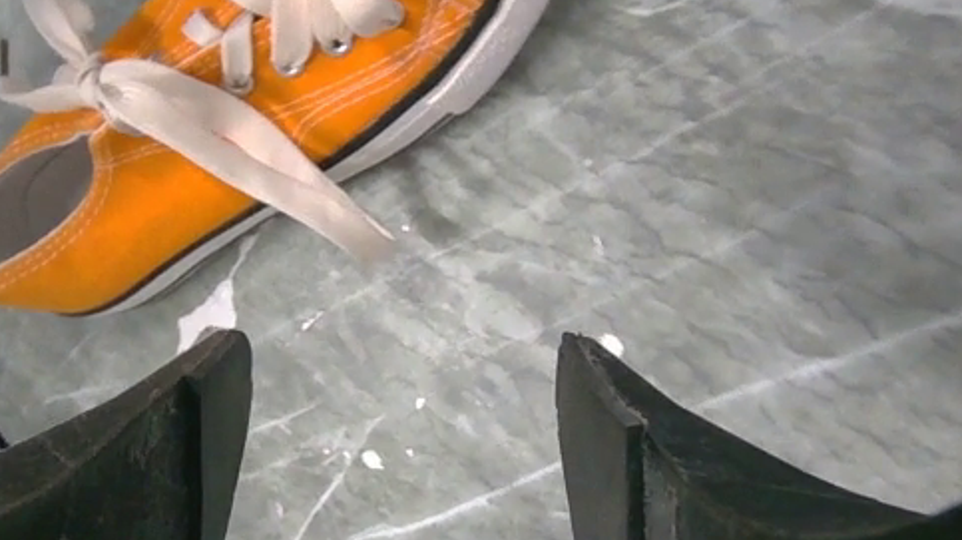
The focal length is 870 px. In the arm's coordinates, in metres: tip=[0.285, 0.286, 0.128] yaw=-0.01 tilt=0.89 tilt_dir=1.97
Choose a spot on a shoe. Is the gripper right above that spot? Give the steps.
Shoe: at (335, 28)
Spot straight below the gripper: (599, 278)
Gap right in the image ~ -0.062 m
Gap up in the image ~ 0.070 m
Image right, in the arm's axes = (cos(yaw), sin(yaw)) = (cos(-0.01), sin(-0.01)) = (1.000, -0.010)
Image up, in the arm's axes = (-sin(yaw), cos(yaw)) = (0.010, 1.000)
Move = gap right * image right + gap up * image up = -0.062 * (1.000, -0.010) + 0.070 * (0.010, 1.000) = (-0.061, 0.071) m
New position = tip + move = (0.285, 0.286) + (-0.061, 0.071) = (0.224, 0.357) m
Length of the move = sqrt((-0.061)**2 + 0.071**2) = 0.094 m
Lined up (within 0.02 m)? 0.094 >= 0.02, so no
